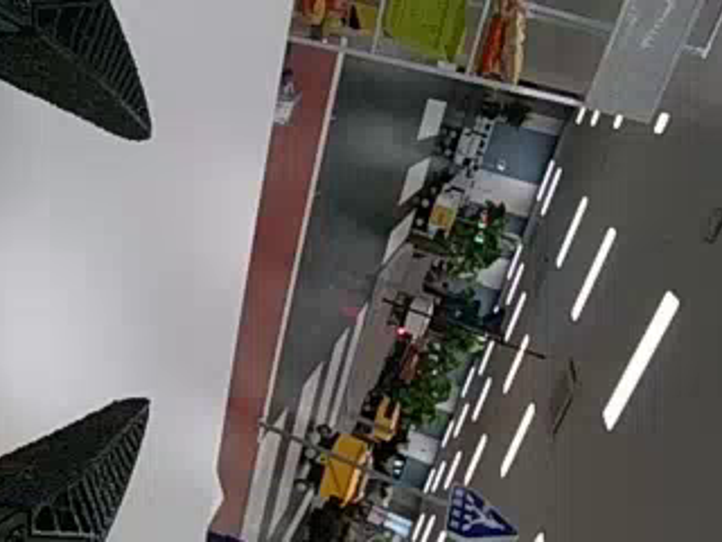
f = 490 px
What's the camera's distance to the point at x=256, y=62?
A) 0.50 metres
B) 2.27 metres
C) 4.82 metres
D) 1.07 metres
Answer: A)
At what distance from the camera does the point at x=526, y=165 appear?
A) 9.03 metres
B) 4.19 metres
C) 19.49 metres
Answer: A)
Camera distance of the point at x=513, y=407?
A) 4.06 metres
B) 7.77 metres
Answer: B)
Distance of the point at x=716, y=161 from the lens?
A) 3.91 metres
B) 1.81 metres
Answer: A)
How far is the point at x=337, y=348 from me, looking through this camera?
A) 2.64 metres
B) 5.62 metres
C) 3.85 metres
Answer: B)
How far off is the point at x=515, y=385 from whoever took this picture?
A) 8.21 metres
B) 15.11 metres
Answer: A)
